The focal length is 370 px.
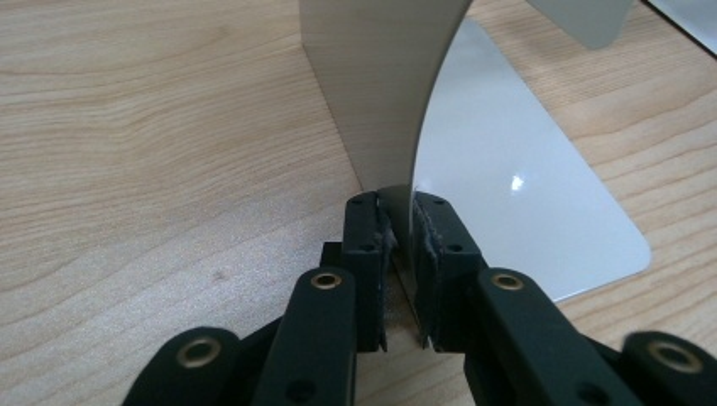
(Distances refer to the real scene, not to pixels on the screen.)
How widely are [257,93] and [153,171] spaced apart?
4.9 cm

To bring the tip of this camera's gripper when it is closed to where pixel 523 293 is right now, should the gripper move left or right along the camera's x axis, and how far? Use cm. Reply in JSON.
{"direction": "right", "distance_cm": 2.0}

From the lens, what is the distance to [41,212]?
112 mm

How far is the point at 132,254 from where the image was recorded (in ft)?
0.351

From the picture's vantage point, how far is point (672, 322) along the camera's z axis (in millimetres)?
109

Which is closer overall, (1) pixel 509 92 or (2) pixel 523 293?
(2) pixel 523 293

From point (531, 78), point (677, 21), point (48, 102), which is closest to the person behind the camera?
point (48, 102)

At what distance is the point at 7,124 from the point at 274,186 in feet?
0.321

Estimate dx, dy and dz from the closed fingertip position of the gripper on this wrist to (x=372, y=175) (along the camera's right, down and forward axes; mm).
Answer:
(-6, -15, -15)

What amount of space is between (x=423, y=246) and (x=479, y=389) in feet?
0.097

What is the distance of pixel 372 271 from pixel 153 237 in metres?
0.074

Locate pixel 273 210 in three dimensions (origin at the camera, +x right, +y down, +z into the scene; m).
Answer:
(-0.028, 0.002, 0.118)

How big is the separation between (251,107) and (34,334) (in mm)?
95

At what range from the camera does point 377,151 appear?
0.302ft

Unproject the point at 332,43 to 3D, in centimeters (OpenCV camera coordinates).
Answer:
(-0.8, -4.8, 10.9)

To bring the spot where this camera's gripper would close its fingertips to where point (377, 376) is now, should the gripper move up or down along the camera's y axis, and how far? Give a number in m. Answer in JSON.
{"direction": "down", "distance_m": 0.037}

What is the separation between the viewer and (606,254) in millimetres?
119

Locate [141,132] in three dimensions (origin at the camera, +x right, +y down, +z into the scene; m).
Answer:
(-0.078, -0.025, 0.131)

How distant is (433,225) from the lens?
0.082 metres

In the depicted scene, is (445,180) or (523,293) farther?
(445,180)

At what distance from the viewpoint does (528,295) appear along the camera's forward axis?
65 millimetres

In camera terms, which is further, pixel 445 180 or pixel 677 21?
pixel 677 21

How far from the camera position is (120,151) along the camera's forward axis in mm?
126

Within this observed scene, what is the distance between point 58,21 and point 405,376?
19.9cm

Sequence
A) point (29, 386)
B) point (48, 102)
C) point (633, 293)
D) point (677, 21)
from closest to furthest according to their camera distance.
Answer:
point (29, 386) → point (633, 293) → point (48, 102) → point (677, 21)

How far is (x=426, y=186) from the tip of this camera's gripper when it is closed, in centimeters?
2.4

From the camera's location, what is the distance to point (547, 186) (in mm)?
132
